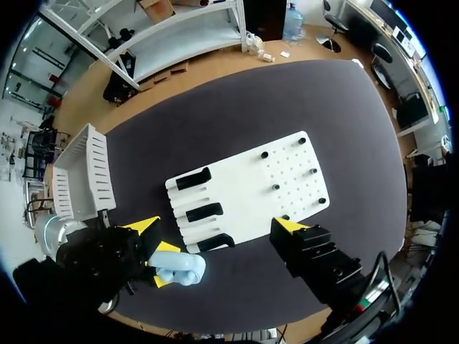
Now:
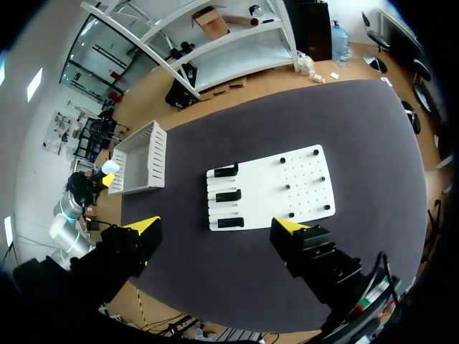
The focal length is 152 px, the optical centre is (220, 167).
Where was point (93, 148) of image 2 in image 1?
[39, 165]
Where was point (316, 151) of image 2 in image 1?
[303, 139]
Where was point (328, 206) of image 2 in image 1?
[323, 199]
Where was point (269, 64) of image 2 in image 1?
[214, 45]
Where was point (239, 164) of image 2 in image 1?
[209, 166]
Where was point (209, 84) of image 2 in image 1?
[149, 72]
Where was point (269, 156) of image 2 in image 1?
[246, 151]
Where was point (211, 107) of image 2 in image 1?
[154, 98]
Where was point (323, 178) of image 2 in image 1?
[314, 170]
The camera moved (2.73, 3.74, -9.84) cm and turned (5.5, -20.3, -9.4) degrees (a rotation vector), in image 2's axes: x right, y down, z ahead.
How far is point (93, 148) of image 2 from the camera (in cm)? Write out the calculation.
In image 1: (39, 165)
Lens distortion: too large to triangulate
Depth by eye ≈ 259.9 cm
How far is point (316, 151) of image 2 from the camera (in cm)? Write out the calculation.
In image 1: (303, 139)
Lens distortion: too large to triangulate
Depth by eye ≈ 28.1 cm
